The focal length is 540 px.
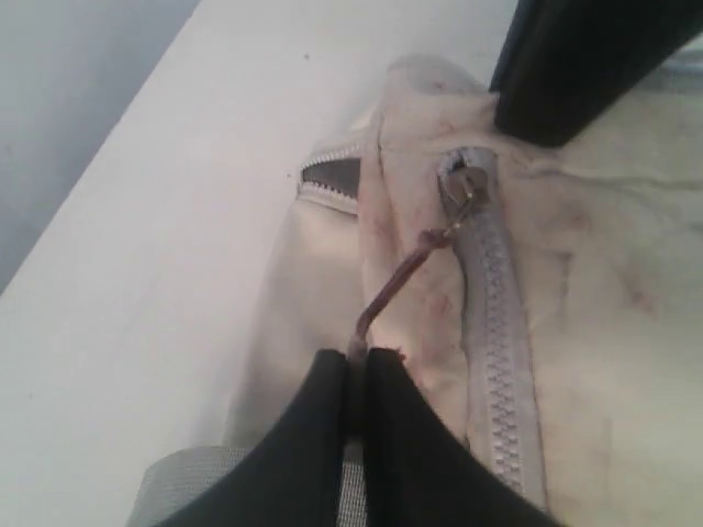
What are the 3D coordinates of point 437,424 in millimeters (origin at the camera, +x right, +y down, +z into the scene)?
(14, 29, 87)

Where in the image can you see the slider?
(467,177)

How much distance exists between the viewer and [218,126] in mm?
379

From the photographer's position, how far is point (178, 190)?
14.00 inches

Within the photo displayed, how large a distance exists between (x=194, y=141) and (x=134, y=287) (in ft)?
0.366

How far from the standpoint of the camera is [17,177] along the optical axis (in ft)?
1.215

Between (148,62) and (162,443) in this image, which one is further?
(148,62)

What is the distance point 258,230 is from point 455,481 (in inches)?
10.62

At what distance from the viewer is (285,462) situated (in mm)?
73

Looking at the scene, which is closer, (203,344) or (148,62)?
(203,344)

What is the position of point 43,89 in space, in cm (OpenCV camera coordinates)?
(-21.2, -10.4, 37.8)

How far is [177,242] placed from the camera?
0.334 metres

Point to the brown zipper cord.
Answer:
[401, 276]

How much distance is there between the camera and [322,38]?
408 millimetres

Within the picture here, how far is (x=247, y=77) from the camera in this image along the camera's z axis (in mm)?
399

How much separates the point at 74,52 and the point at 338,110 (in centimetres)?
20.2

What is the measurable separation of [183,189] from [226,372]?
13.2 cm

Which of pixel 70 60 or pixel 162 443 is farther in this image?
pixel 70 60

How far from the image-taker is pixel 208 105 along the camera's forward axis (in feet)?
1.281
